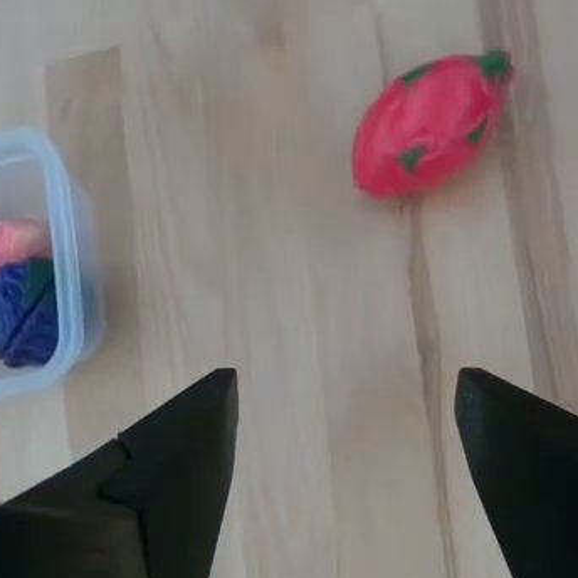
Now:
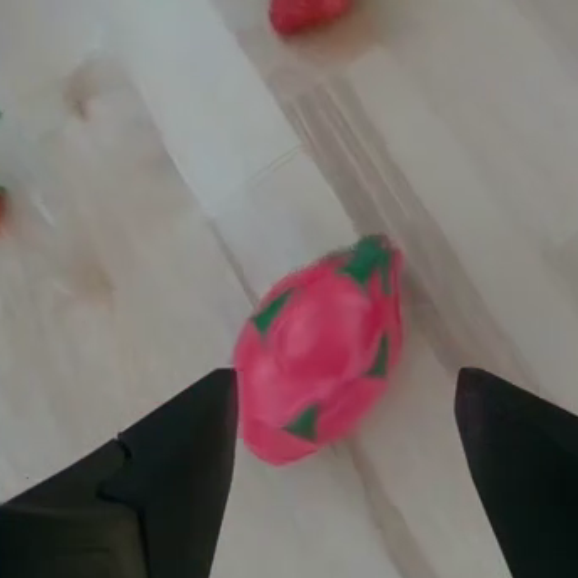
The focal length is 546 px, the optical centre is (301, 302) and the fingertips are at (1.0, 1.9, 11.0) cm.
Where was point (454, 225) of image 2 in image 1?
[557, 77]
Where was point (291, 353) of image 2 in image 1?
[420, 104]
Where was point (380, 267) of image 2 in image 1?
[499, 74]
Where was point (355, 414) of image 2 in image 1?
[443, 171]
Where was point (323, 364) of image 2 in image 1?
[439, 118]
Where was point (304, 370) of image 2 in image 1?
[425, 118]
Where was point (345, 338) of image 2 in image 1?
[460, 107]
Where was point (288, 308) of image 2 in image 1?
[428, 73]
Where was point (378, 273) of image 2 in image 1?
[498, 72]
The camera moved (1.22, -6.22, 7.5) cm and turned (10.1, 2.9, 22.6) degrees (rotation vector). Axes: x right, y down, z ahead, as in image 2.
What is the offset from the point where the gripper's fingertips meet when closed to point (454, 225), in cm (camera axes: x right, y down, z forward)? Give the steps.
Match in image 1: (557, 77)
Lens distortion: small
Corrected for the turn = (557, 77) rotated by (-10.1, -2.9, -22.6) degrees = (431, 116)
Parallax in y = 116 - 225 = -109 px
Pixels from centre = 116 - 302 = -186 px
Depth = (focal length · move down - pixels from centre · move ahead) / parallax = (546 · (-6.22) - (-186) · 7.5) / (-109) = (-3396.12 - (-1395)) / (-109) = -2001.12 / (-109) = 18.4 cm
Right of the camera = (x - centre x) · depth / focal length = (454 - 301) · 18.4 / 546 = 5.2 cm
Down from the camera = (y - centre y) · depth / focal length = (225 - 302) · 18.4 / 546 = -2.6 cm
From the fingertips = (right, down, depth) - fingertips = (5.2, -2.6, 18.4) - (1.0, 1.9, 11.0) = (4.2, -4.5, 7.4) cm
Between the fingers? no
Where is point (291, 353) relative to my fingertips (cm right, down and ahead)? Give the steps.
Match in image 1: (420, 104)
Lens distortion: small
Corrected for the turn = (420, 104) rotated by (-10.1, -2.9, -22.6) degrees = (325, 183)
Parallax in y = 183 - 353 = -170 px
Pixels from centre = 183 - 302 = -119 px
Depth = (focal length · move down - pixels from centre · move ahead) / parallax = (546 · (-6.22) - (-119) · 7.5) / (-170) = (-3396.12 - (-892.5)) / (-170) = -2503.62 / (-170) = 14.7 cm
Right of the camera = (x - centre x) · depth / focal length = (291 - 301) · 14.7 / 546 = -0.3 cm
Down from the camera = (y - centre y) · depth / focal length = (353 - 302) · 14.7 / 546 = 1.4 cm
From the fingertips = (right, down, depth) - fingertips = (-0.3, 1.4, 14.7) - (1.0, 1.9, 11.0) = (-1.3, -0.5, 3.7) cm
Between the fingers? no
